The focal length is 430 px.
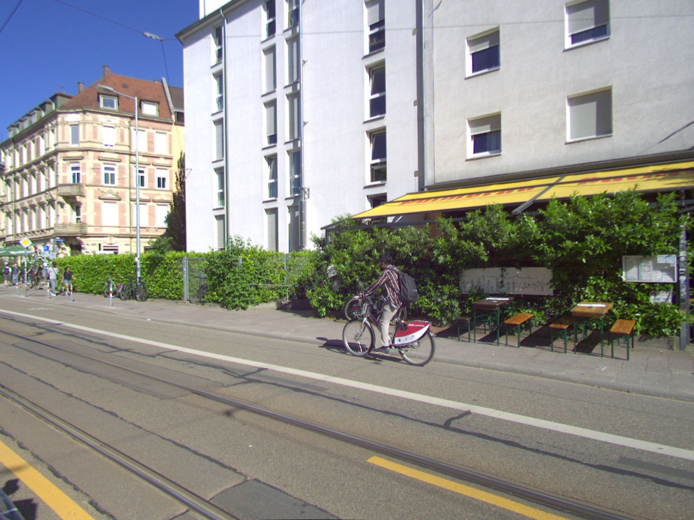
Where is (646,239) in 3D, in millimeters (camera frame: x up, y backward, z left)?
(342, -7972, -5223)

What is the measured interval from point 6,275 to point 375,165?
30.6 m

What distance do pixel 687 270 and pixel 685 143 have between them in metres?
6.65

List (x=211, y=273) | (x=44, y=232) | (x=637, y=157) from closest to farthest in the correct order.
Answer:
(x=637, y=157), (x=211, y=273), (x=44, y=232)

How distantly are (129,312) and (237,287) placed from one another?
12.5 feet

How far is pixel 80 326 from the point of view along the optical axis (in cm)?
1026

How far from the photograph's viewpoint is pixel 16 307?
49.6ft

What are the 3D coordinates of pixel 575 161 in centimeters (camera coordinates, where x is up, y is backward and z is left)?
(281, -1321, -667)

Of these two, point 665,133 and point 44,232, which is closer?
point 665,133

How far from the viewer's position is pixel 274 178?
21.9 metres

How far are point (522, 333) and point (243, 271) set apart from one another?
924 cm

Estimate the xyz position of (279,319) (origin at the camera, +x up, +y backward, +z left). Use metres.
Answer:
(-1.57, -11.61, 1.83)

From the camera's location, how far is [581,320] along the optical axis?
27.5 feet

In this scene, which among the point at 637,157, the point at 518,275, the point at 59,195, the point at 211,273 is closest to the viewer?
the point at 518,275

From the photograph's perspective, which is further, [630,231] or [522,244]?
[522,244]

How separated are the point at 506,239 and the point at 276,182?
14.5 m

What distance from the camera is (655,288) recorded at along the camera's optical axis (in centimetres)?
788

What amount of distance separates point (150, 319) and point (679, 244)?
41.3 feet

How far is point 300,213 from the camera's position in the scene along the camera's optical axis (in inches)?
781

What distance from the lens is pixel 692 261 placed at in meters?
7.64

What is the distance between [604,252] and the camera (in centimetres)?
855

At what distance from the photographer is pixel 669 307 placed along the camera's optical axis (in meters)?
7.74
